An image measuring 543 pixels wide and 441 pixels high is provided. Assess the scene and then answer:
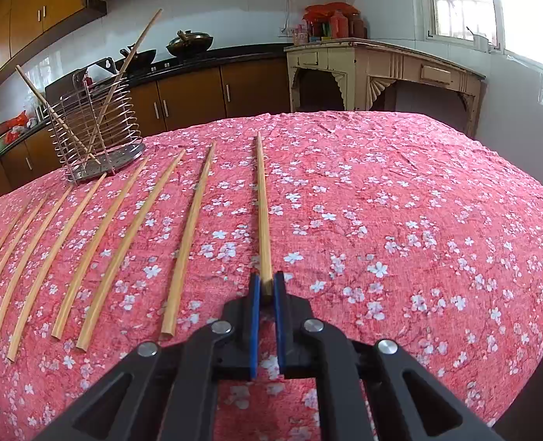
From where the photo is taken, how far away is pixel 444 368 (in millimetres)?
80

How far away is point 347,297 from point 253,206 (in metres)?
0.10

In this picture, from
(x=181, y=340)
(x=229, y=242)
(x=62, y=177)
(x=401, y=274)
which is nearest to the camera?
(x=181, y=340)

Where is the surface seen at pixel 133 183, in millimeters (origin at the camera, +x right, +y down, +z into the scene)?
(-162, -44, 245)

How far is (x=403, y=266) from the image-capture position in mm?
134

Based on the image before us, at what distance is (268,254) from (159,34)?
2042 mm

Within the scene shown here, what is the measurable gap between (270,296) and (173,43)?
1685 mm

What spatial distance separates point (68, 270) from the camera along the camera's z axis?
141 millimetres

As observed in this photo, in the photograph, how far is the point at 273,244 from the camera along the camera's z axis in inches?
6.20

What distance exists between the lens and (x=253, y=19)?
140.1cm

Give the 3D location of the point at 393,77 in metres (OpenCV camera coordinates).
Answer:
(0.414, -0.482, 0.626)

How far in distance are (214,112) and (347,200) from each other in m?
1.35

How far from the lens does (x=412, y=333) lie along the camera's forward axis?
3.97 inches

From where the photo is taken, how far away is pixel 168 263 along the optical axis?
0.15m

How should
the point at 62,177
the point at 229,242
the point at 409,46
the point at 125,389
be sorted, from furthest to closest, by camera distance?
the point at 409,46 > the point at 62,177 > the point at 229,242 > the point at 125,389

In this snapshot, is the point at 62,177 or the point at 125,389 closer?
the point at 125,389

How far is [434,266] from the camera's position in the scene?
0.13 m

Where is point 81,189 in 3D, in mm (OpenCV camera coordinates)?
(-265, -44, 255)

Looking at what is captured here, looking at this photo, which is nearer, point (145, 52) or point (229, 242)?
point (229, 242)

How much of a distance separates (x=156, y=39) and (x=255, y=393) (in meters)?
2.11

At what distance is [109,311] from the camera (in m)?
0.12

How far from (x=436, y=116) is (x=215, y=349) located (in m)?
1.62

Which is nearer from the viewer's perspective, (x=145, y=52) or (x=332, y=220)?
(x=332, y=220)
